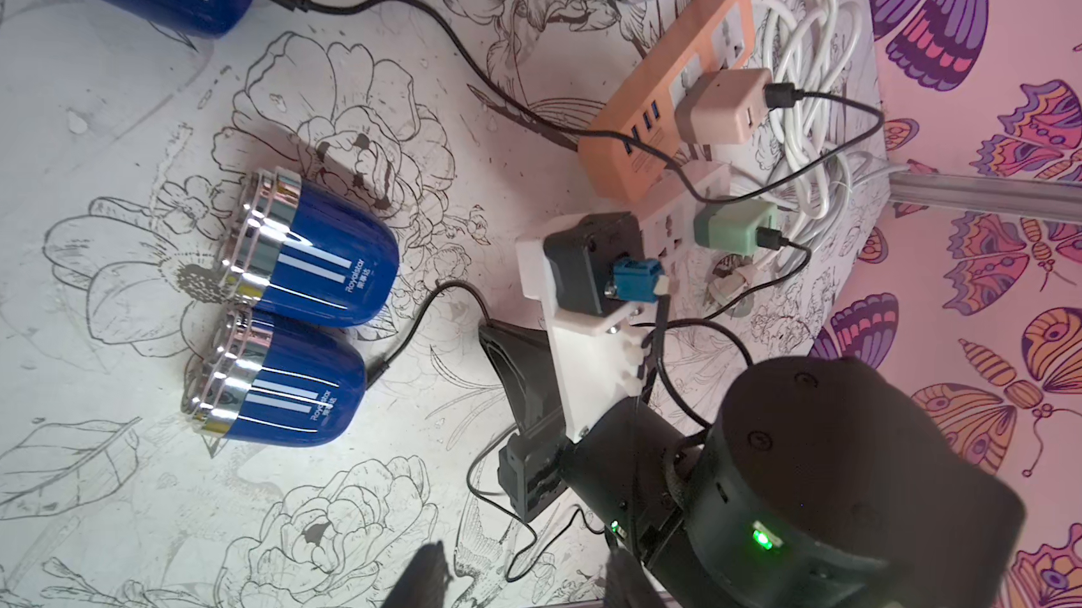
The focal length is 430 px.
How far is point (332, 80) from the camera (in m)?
0.196
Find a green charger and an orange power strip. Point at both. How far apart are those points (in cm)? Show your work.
Green charger: pixel (731, 226), depth ≈ 32.4 cm
Orange power strip: pixel (638, 132), depth ≈ 27.9 cm
Gap in the image plane ≈ 9.4 cm
Depth gap = 32.4 - 27.9 = 4.5 cm
Total distance = sqrt(gap in the image plane^2 + depth gap^2) = sqrt(9.4^2 + 4.5^2) = 10.4 cm
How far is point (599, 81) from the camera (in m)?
0.285
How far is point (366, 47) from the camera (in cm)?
20.0
